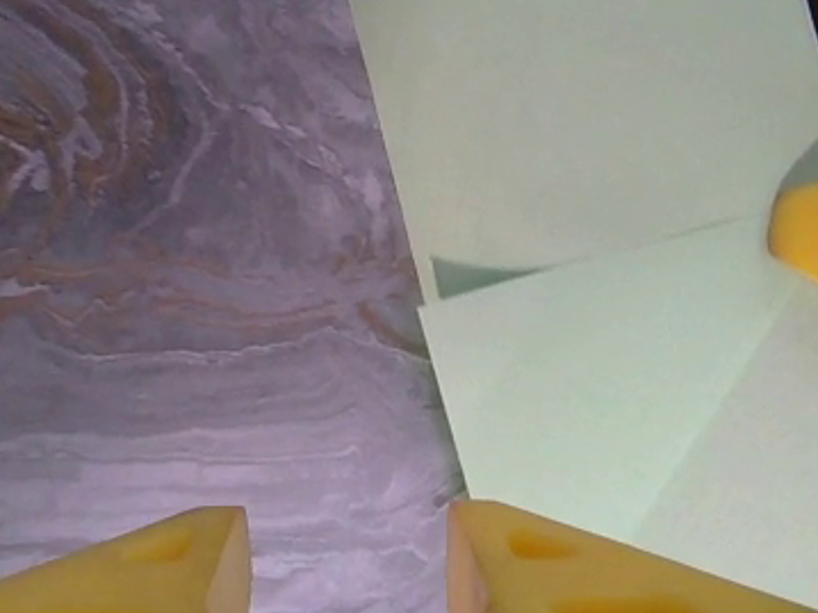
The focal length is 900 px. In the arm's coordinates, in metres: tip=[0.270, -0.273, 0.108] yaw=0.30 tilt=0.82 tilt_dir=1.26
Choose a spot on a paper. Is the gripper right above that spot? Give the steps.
Paper: at (584, 26)
Spot straight below the gripper: (89, 481)
Error right in the image ≈ 0.093 m
Error up in the image ≈ 0.097 m
Image right, in the arm's axes = (cos(yaw), sin(yaw)) = (cos(0.30), sin(0.30)) = (0.955, 0.296)
Image up, in the arm's axes = (-sin(yaw), cos(yaw)) = (-0.296, 0.955)
Move = error right × image right + error up × image up = 0.093 × (0.955, 0.296) + 0.097 × (-0.296, 0.955) = (0.060, 0.120) m
Goal = tip + move = (0.270, -0.273) + (0.060, 0.120) = (0.330, -0.153) m
Length of the move = √(0.060² + 0.120²) = 0.134 m
Lined up (within 0.02 m)? 0.134 ≥ 0.02, so no
